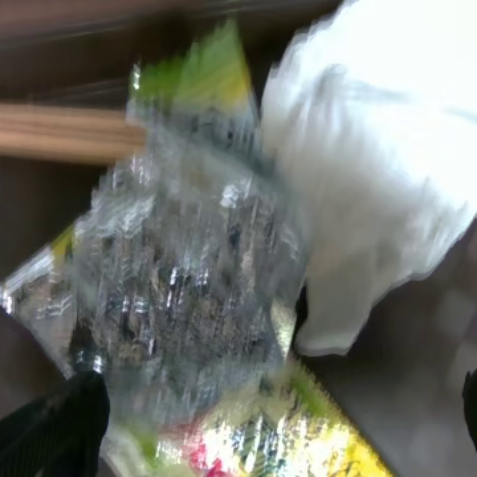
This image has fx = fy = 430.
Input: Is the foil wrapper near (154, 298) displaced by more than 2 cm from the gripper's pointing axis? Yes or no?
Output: Yes.
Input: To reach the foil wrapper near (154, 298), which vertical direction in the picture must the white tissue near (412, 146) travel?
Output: Down.
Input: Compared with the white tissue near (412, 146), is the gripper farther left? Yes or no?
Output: Yes.
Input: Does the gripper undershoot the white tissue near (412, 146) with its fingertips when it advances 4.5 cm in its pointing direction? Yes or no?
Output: No.
